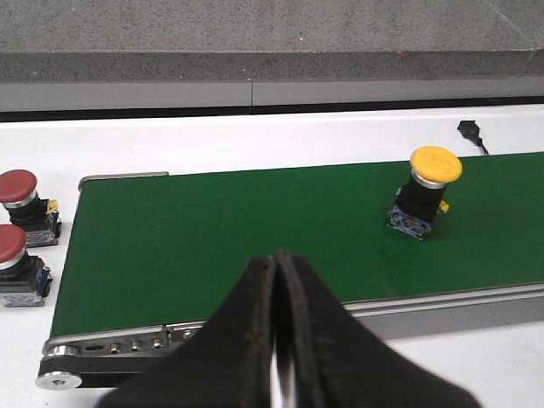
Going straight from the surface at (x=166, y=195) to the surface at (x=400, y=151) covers 31.3 cm.
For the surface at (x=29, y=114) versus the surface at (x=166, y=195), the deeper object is the surface at (x=29, y=114).
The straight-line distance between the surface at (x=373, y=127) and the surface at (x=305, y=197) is 24.0 cm.
